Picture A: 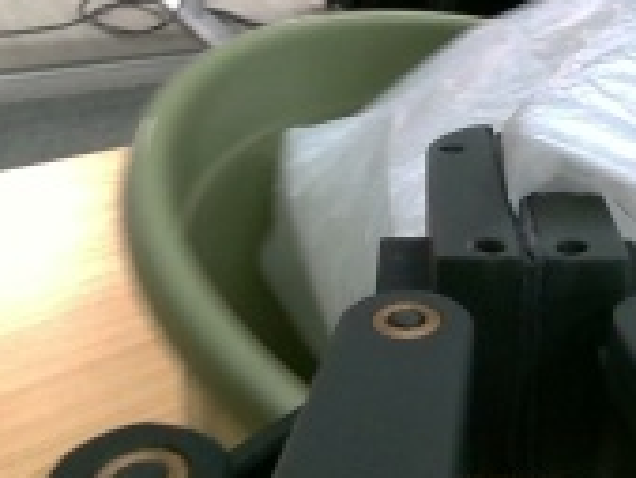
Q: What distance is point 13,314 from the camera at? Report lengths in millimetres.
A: 419
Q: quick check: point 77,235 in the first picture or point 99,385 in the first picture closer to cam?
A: point 99,385 in the first picture
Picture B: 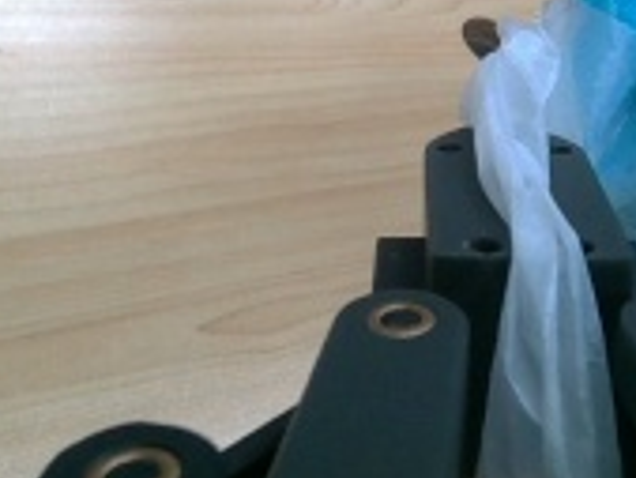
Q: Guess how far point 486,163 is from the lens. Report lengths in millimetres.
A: 104
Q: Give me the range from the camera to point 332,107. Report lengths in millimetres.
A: 365
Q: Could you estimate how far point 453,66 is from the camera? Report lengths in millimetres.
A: 418
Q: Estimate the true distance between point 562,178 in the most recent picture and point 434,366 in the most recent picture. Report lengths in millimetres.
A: 45
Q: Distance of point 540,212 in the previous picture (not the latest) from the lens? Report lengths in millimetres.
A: 96
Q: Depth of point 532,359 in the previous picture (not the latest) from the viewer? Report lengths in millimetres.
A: 87
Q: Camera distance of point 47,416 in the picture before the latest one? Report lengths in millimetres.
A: 373
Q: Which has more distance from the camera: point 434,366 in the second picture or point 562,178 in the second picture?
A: point 562,178 in the second picture
